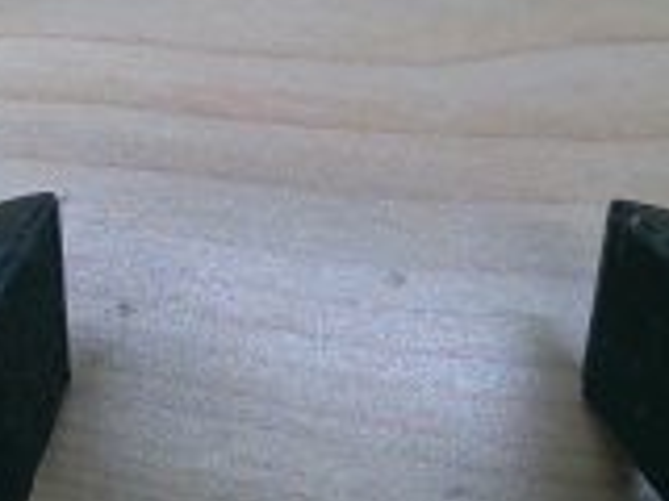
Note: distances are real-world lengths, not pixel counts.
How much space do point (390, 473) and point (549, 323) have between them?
0.091 feet

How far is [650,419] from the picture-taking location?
85 millimetres

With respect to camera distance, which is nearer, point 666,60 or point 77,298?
point 77,298

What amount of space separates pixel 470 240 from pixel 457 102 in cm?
2.2

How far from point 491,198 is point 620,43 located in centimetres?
3.5

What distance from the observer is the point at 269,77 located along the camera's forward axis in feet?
0.419

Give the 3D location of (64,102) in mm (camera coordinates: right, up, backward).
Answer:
(-38, 21, -123)

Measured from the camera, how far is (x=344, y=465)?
0.103 m

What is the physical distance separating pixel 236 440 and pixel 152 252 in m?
0.026

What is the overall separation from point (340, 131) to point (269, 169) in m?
0.011

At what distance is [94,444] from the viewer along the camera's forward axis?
10.2 cm

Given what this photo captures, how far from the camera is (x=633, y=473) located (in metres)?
0.107

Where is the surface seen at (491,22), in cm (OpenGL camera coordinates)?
(2.3, 3.4, -13.6)

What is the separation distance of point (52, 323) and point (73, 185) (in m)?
0.035

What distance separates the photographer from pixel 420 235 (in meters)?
0.118

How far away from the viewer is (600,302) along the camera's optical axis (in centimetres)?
9.3

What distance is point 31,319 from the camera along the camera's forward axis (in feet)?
0.263

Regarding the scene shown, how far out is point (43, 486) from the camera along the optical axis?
0.099 m

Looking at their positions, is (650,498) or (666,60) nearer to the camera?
(650,498)

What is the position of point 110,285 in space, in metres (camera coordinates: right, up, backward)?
(-0.028, -0.004, -0.111)
